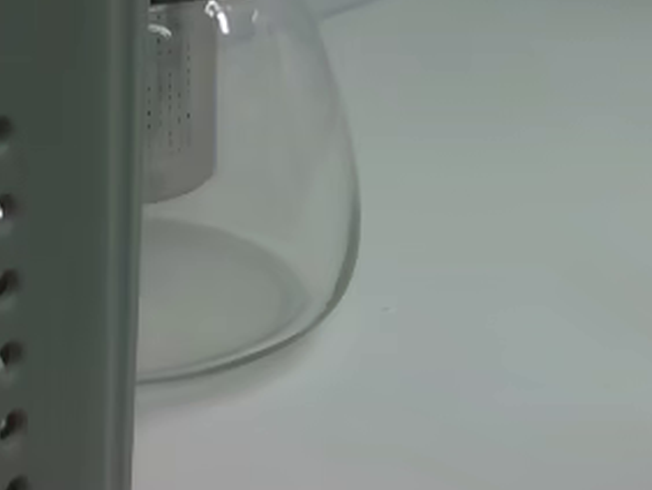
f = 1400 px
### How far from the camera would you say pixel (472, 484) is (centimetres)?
32.6 centimetres

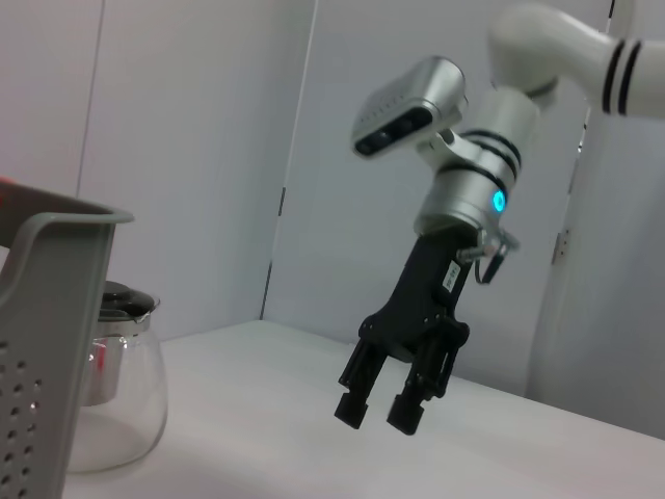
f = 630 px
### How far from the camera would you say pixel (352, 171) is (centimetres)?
93.8 centimetres

